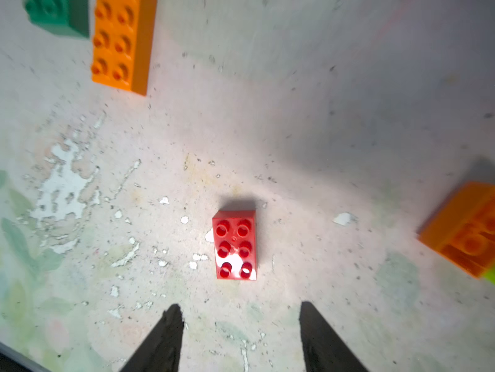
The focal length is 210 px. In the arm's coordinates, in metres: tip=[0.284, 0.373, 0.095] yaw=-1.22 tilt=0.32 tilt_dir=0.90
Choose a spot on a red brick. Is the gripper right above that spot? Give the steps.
Red brick: pixel (234, 245)
Where the gripper would land: (250, 250)
Error right in the image ≈ -0.011 m
Error up in the image ≈ 0.002 m
Image right, in the arm's axes = (cos(yaw), sin(yaw)) = (cos(-1.22), sin(-1.22)) = (0.344, -0.939)
Image up, in the arm's axes = (-sin(yaw), cos(yaw)) = (0.939, 0.344)
Move = error right × image right + error up × image up = -0.011 × (0.344, -0.939) + 0.002 × (0.939, 0.344) = (-0.002, 0.011) m
New position = tip + move = (0.284, 0.373) + (-0.002, 0.011) = (0.282, 0.384) m
Length of the move = √((-0.002)² + 0.011²) = 0.011 m
Lined up (within 0.02 m)? 0.011 < 0.02, so yes
